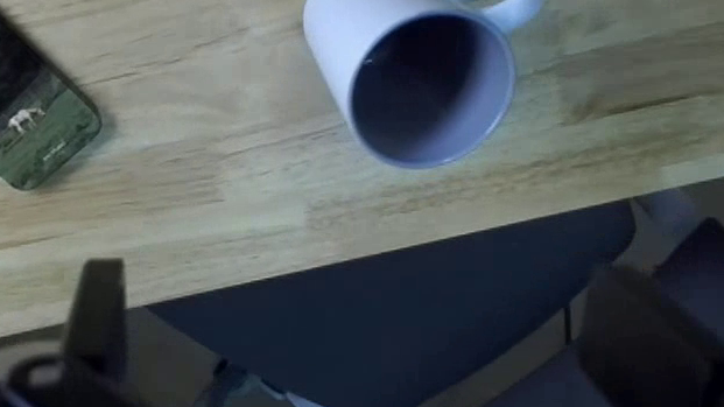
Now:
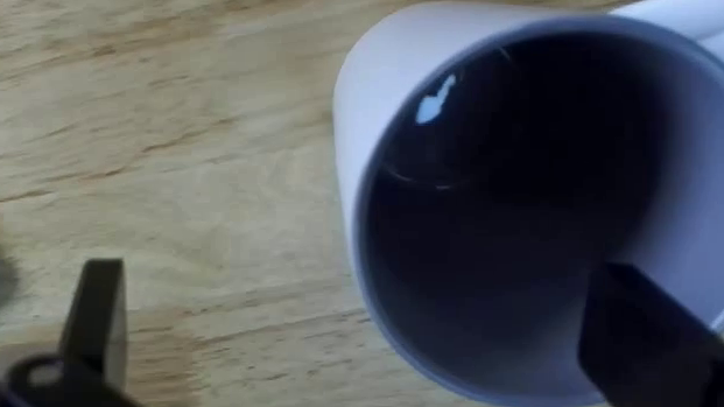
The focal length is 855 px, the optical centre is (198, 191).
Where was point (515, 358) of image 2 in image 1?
[408, 150]
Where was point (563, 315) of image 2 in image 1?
[427, 130]
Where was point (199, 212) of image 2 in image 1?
[224, 82]
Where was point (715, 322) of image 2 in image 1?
[487, 130]
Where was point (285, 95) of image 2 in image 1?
[275, 13]
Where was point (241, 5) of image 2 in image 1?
out of view
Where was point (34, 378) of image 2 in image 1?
on the gripper
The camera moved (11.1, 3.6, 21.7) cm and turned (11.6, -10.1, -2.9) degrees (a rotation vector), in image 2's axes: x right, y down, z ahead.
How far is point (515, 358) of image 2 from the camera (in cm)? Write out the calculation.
Same point in image 1: (408, 150)
Lens distortion: small
Without the rotation = (408, 150) rotated by (-11.6, 10.1, 2.9) degrees = (579, 343)
Disparity in x = 579 - 515 = 64 px
Pixels from centre = 579 - 198 = 381 px
Depth = (focal length * move right - pixels from centre * move ahead) / disparity = (855 * 11.1 - 381 * 21.7) / 64 = (9490.5 - 8267.7) / 64 = 1222.8 / 64 = 19.1 cm
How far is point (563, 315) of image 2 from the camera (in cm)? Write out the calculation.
Same point in image 1: (427, 130)
Lens distortion: small
Without the rotation = (427, 130) rotated by (-11.6, 10.1, 2.9) degrees = (600, 323)
Disparity in x = 600 - 563 = 37 px
Pixels from centre = 600 - 198 = 402 px
Depth = (focal length * move right - pixels from centre * move ahead) / disparity = (855 * 11.1 - 402 * 21.7) / 37 = (9490.5 - 8723.4) / 37 = 767.1 / 37 = 20.7 cm
